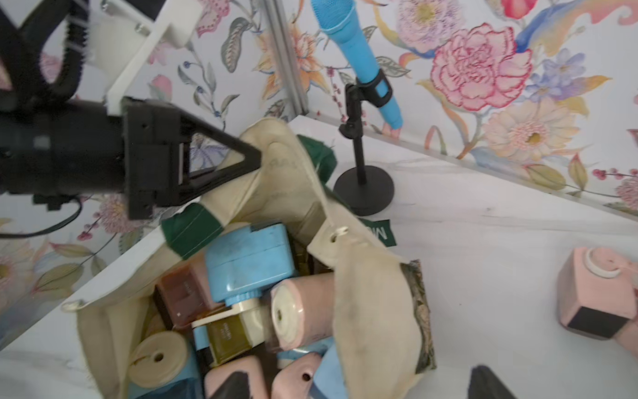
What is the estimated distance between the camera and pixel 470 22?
441mm

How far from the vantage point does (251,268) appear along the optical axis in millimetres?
297

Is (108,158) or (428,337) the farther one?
(428,337)

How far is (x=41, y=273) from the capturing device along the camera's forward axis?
0.574 meters

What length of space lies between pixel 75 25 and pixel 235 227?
173 millimetres

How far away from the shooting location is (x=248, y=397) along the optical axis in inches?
3.68

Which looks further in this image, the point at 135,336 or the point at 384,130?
the point at 384,130

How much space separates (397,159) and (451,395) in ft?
1.333

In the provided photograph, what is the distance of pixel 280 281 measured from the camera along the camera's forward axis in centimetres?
29.5

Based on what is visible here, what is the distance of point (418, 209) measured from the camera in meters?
0.514

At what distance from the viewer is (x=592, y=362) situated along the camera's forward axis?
0.302 meters

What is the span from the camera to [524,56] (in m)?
0.417

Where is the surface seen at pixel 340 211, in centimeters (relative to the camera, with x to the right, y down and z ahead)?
(2.0, 0.9, 26.9)

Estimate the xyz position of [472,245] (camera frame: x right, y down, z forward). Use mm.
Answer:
(232, 64, 440)

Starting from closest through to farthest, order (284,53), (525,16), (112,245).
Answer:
(525,16)
(112,245)
(284,53)

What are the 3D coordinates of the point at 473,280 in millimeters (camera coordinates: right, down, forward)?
(216, 105, 404)

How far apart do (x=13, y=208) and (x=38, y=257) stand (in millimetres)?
89

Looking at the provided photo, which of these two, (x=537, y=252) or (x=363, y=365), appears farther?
(x=537, y=252)

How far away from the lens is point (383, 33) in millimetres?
551

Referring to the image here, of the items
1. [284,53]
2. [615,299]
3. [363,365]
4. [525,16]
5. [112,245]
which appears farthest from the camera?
[284,53]

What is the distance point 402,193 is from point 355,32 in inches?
10.63

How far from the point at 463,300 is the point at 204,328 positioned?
311mm

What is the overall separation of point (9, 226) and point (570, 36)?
83.3 cm
